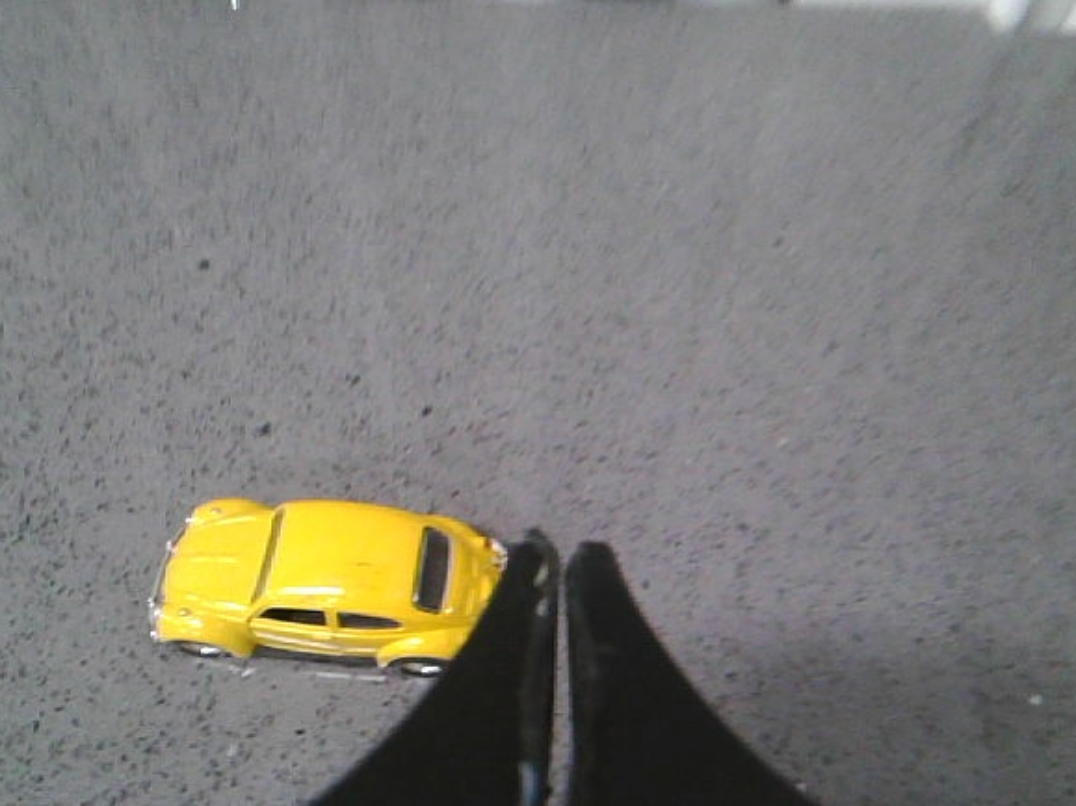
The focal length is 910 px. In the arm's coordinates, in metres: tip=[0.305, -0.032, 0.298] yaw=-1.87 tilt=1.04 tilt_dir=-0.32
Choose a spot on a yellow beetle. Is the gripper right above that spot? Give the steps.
Yellow beetle: pixel (326, 580)
Spot straight below the gripper: below the picture
Offset right in the picture ~ -0.067 m
Offset up in the picture ~ 0.072 m
Picture right, in the arm's axes = (cos(yaw), sin(yaw)) = (cos(-1.87), sin(-1.87)) = (-0.295, -0.956)
Picture up, in the arm's axes = (-sin(yaw), cos(yaw)) = (0.956, -0.295)
Move = offset right * picture right + offset up * picture up = -0.067 * (-0.295, -0.956) + 0.072 * (0.956, -0.295) = (0.089, 0.043) m
Goal = tip + move = (0.305, -0.032) + (0.089, 0.043) = (0.394, 0.011) m
Length of the move = sqrt(0.089**2 + 0.043**2) = 0.099 m
Lined up (within 0.02 m)? 0.099 >= 0.02, so no
